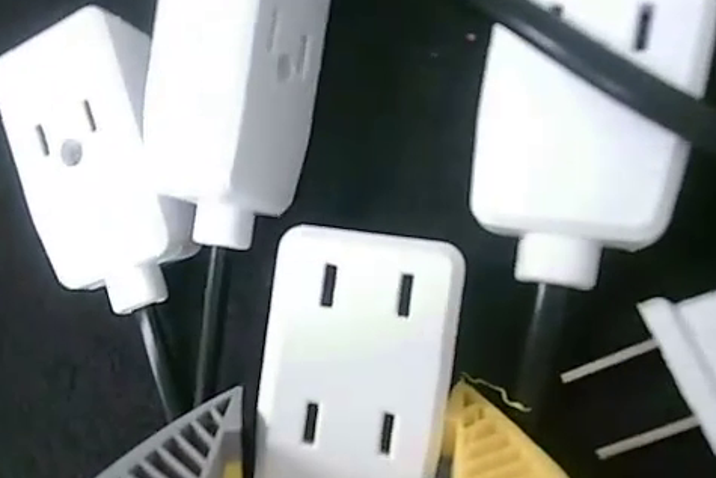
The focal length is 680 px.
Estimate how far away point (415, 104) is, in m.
0.132
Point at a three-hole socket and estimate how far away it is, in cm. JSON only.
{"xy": [71, 150], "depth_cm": 13.8}
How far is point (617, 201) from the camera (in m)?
0.102
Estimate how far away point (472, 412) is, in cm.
11.2
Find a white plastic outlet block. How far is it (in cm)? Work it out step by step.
Location: (364, 318)
Endpoints: (260, 391), (442, 416)
Apparent span = √((442 − 260)² + (416 − 391)²) = 184 px
Physical span ≈ 2.9 cm
Depth = focal length × physical span ÷ apparent span = 680 × 2.9 ÷ 184 = 10.7 cm
